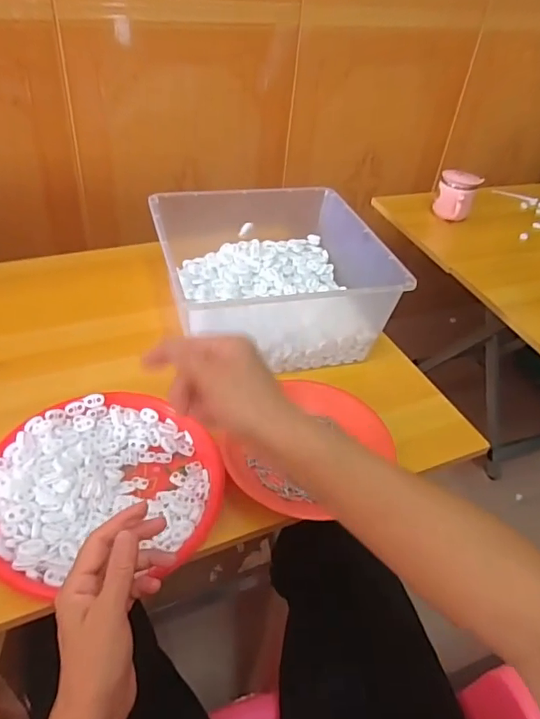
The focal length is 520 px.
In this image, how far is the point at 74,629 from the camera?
0.36m

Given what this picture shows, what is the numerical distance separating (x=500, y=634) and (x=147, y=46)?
93.8 cm

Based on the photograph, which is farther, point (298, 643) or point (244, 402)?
point (298, 643)

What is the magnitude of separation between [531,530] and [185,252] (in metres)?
0.97

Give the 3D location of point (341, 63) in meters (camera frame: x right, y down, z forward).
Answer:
(0.144, -0.595, 1.032)

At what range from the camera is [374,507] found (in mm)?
361

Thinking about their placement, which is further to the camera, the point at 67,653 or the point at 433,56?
the point at 433,56

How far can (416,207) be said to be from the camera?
1.13 meters

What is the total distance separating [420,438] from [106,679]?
1.554ft

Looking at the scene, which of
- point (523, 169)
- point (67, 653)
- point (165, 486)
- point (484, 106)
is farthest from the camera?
point (523, 169)

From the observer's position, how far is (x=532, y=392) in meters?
1.24

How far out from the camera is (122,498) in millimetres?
531

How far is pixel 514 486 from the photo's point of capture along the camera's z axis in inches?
47.39

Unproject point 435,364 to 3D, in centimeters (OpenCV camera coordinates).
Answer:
(40.7, 1.1, 129.0)

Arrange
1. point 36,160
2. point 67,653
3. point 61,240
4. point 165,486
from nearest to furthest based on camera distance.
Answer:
1. point 67,653
2. point 165,486
3. point 36,160
4. point 61,240

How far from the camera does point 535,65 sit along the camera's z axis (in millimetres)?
1180

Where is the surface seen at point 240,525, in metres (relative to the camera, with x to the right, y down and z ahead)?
(-0.030, 0.167, 0.527)

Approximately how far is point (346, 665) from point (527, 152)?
4.243 feet

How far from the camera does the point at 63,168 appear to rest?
0.96m

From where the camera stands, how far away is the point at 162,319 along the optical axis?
2.566ft

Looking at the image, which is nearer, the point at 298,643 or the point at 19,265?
the point at 298,643

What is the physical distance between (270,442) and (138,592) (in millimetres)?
177

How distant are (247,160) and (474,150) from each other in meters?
0.59
